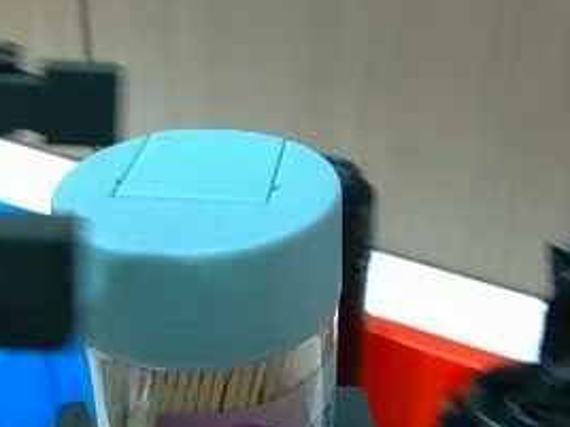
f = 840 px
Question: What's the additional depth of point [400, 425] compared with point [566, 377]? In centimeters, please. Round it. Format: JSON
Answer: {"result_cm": 18}

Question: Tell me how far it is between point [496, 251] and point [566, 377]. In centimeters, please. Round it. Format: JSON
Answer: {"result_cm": 32}

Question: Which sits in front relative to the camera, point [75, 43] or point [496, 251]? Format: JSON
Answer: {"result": "point [496, 251]"}

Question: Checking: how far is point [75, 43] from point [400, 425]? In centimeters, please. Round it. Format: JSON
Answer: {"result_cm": 40}

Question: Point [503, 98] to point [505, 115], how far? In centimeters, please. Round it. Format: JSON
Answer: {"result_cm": 1}

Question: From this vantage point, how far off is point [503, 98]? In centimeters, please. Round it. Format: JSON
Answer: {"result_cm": 52}

